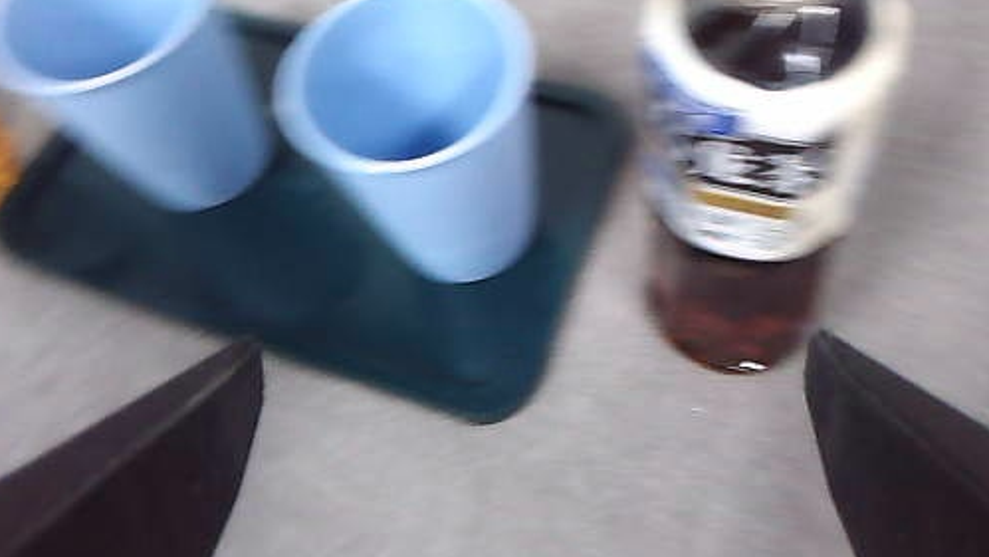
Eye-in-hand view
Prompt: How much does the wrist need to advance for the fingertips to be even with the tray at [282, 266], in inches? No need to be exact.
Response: Roughly 10 in ahead of the tips.

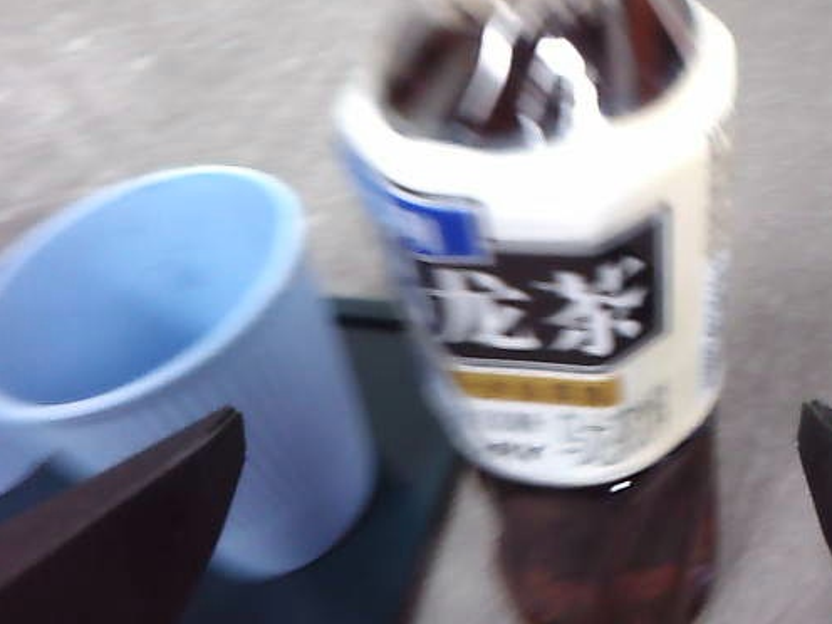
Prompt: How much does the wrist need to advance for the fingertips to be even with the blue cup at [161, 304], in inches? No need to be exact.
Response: Roughly 4 in ahead of the tips.

